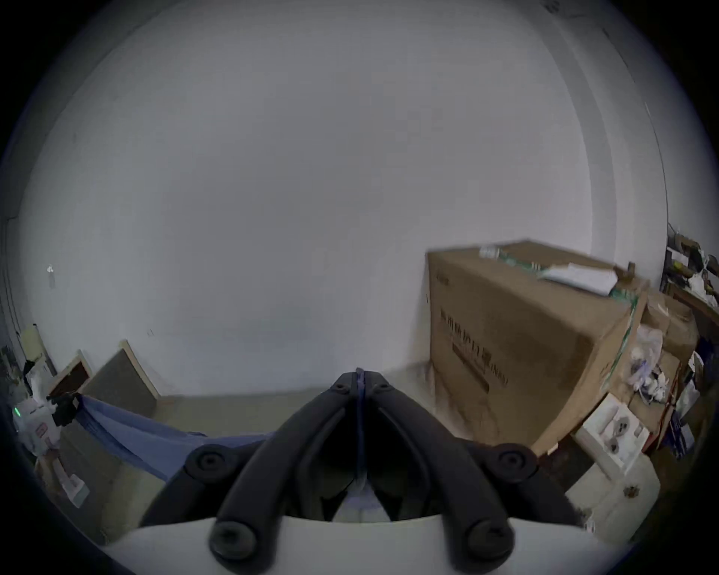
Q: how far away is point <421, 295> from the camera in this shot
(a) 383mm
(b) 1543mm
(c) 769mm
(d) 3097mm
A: c
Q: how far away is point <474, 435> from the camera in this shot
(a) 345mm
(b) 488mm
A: b
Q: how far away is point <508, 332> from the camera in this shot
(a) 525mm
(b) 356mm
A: b
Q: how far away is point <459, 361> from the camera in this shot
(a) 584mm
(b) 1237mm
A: a
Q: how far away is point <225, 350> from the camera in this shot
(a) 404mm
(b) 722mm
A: b
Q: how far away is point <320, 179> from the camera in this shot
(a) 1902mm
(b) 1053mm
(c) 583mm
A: c
